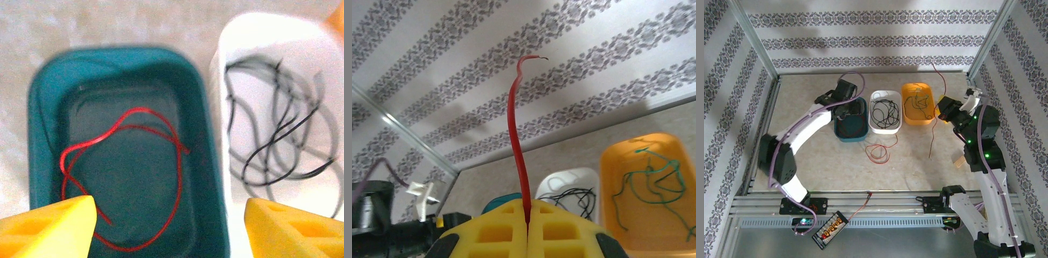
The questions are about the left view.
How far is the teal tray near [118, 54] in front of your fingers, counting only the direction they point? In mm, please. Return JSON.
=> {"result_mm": 148}
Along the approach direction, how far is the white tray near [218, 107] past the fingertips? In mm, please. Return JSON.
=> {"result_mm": 137}
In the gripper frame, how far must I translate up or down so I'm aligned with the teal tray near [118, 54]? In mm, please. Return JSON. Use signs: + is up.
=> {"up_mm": 49}
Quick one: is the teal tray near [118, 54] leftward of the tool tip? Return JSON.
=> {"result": true}
